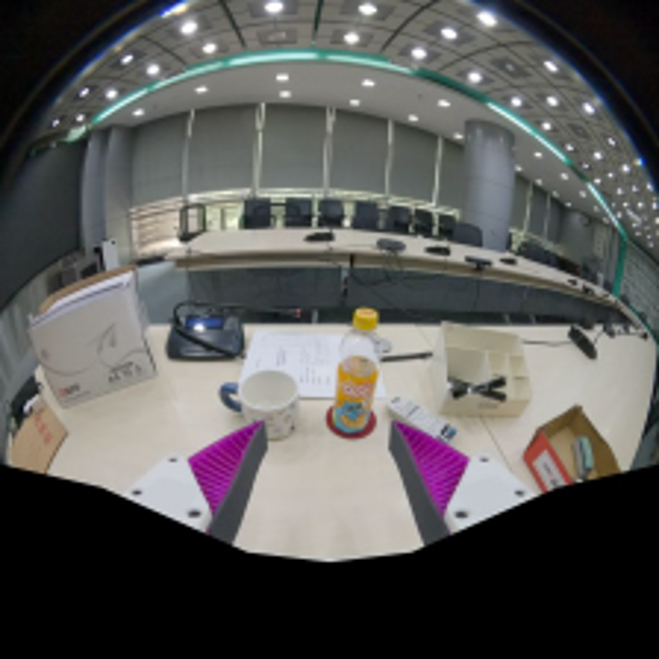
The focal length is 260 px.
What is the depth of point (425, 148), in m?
4.498
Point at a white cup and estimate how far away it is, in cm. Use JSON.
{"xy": [272, 395], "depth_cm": 43.5}
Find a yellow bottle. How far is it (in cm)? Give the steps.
Position in the image: (357, 363)
Edges: (340, 370), (378, 374)
Span in pixels = √((378 - 340)² + (374 - 370)²) = 38 px
Real span ≈ 5.3 cm
Distance = focal length · real span / span in pixels = 260 · 5.3 / 38 = 36.3 cm
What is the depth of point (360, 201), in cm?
440.7
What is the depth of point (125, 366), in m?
0.411
